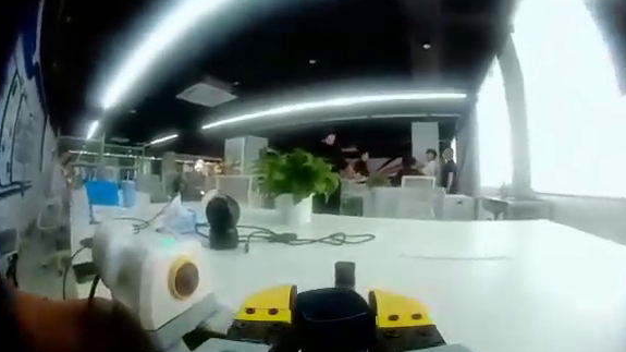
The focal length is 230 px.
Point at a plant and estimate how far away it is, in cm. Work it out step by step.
Location: (296, 172)
Edges: (259, 176), (339, 176)
Span in pixels = 339 − 259 = 80 px
Real span ≈ 33.4 cm
Distance from the camera = focal length × real span / span in pixels = 230 × 33.4 / 80 = 96.0 cm
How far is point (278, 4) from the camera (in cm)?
181.9
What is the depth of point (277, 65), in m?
3.004
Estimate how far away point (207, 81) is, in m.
2.956
